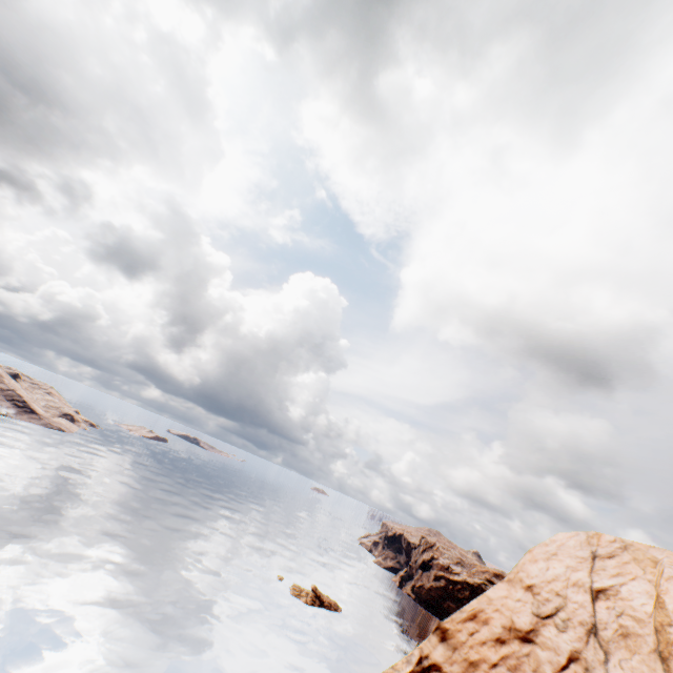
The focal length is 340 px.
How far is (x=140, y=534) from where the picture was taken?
59.9 m

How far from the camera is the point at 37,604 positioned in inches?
1331

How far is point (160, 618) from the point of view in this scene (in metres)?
39.6

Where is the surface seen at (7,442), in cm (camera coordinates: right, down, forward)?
(-7788, 2505, 7975)

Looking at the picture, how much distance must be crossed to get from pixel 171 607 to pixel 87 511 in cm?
2961

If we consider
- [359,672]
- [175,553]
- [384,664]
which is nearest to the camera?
[359,672]

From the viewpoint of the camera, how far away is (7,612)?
31.3 m

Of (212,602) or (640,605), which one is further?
(212,602)

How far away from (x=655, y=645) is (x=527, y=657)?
12.4 meters

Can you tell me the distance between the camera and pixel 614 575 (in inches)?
1334

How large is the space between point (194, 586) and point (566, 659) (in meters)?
47.0

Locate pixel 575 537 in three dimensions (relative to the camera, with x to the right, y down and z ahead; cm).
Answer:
(2897, 2439, 4075)

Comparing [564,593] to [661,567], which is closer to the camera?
[661,567]

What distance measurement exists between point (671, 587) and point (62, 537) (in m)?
69.7

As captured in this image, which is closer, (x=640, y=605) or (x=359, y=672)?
(x=640, y=605)

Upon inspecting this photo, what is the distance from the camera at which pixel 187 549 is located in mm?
62000

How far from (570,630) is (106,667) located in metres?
43.1

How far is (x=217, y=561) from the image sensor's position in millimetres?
62344

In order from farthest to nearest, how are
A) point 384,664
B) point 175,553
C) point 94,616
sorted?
point 175,553, point 384,664, point 94,616

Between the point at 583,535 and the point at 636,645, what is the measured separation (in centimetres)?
1446

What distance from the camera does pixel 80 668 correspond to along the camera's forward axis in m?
28.8

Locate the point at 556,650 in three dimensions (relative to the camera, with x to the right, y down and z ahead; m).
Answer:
(20.95, 29.85, 32.00)

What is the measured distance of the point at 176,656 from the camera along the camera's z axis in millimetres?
34656
